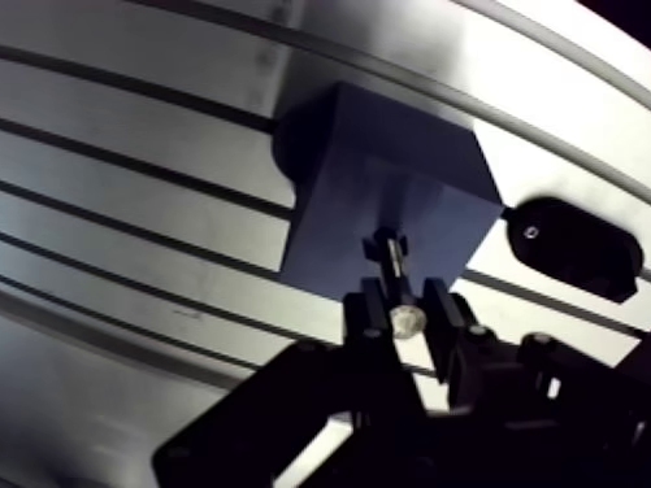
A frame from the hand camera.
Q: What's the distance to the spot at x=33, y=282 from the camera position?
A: 0.344m
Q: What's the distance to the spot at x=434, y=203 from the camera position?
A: 0.193m
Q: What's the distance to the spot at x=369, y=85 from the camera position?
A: 0.236m
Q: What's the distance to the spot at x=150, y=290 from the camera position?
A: 0.341m
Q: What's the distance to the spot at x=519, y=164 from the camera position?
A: 0.255m
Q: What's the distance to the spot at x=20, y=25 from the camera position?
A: 0.219m
